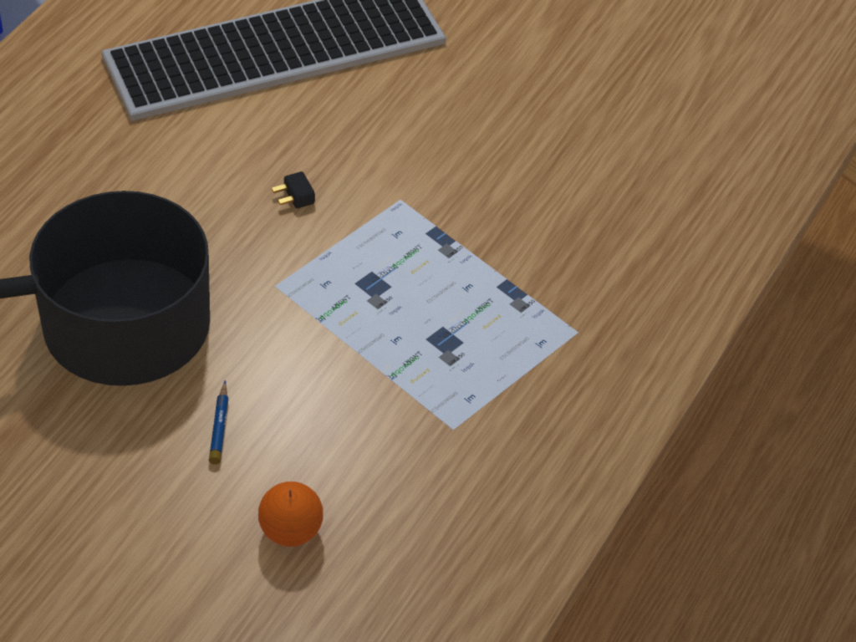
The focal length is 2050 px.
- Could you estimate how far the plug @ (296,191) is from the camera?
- about 2.51 m
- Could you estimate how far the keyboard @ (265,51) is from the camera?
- about 2.69 m
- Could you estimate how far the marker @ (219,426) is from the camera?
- about 2.28 m
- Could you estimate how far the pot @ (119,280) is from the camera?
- about 2.43 m
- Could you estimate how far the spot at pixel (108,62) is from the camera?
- about 2.66 m
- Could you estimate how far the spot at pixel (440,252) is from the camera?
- about 2.48 m
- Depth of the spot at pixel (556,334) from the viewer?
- about 2.40 m
